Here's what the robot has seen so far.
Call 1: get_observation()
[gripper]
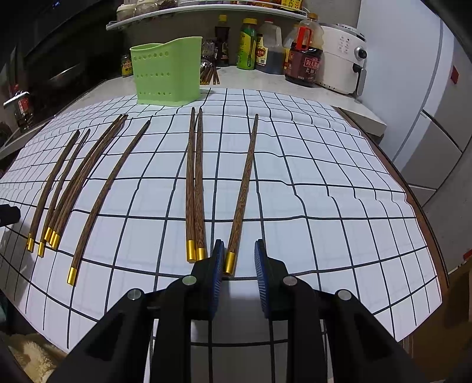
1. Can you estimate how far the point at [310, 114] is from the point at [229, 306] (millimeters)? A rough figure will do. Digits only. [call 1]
362
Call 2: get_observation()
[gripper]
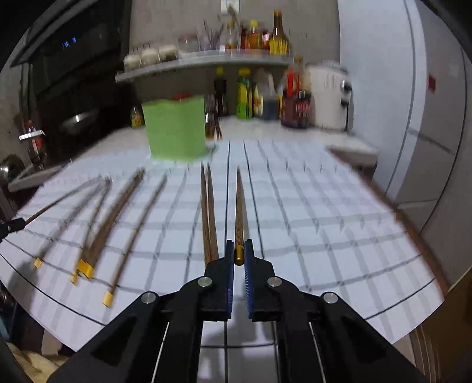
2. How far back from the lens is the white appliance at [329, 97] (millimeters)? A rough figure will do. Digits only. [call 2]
580
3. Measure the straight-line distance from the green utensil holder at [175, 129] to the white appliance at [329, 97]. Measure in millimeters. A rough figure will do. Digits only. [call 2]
614
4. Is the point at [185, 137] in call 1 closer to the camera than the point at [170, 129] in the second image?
Yes
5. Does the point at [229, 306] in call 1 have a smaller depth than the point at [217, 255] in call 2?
Yes
